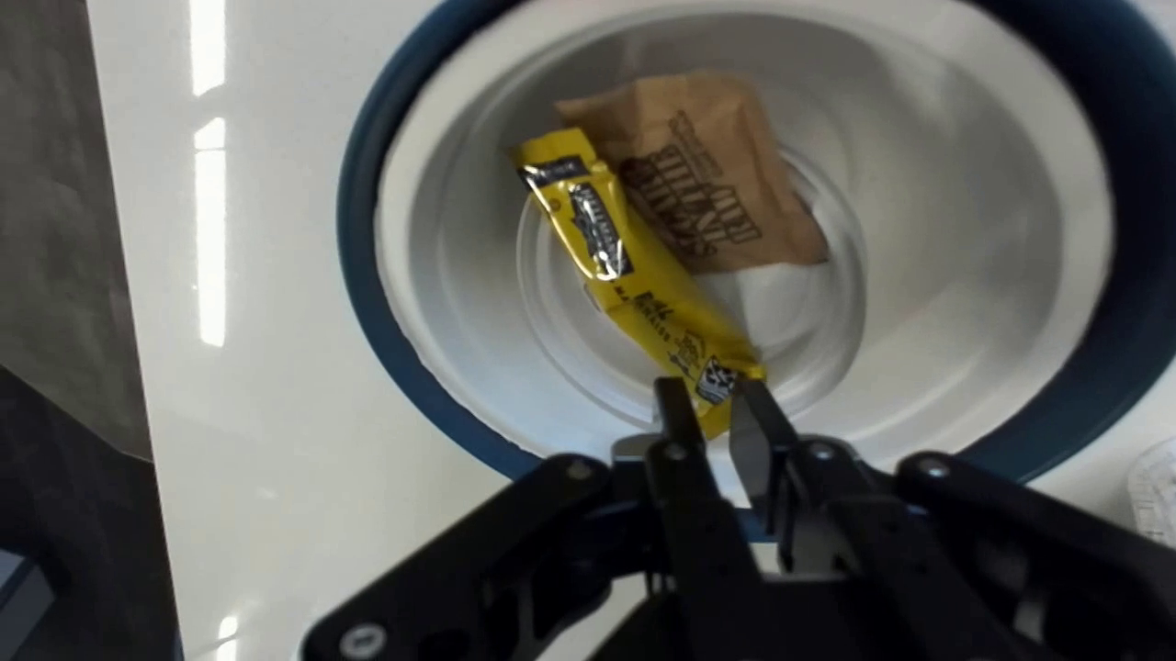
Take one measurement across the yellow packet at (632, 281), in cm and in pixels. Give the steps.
Physical size ≈ 2.2 cm
Edge pixels: (599, 308), (670, 252)
Size in pixels = √((670 − 599)² + (308 − 252)²) = 90 px
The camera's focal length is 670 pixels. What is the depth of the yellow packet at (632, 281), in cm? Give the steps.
Depth = focal length × physical size ÷ size in pixels = 670 × 2.2 ÷ 90 = 16.4 cm
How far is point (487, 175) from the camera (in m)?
0.16
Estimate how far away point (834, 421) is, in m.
0.18
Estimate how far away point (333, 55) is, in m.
0.19
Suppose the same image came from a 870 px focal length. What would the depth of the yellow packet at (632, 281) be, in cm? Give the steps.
Depth = focal length × physical size ÷ size in pixels = 870 × 2.2 ÷ 90 = 21.3 cm
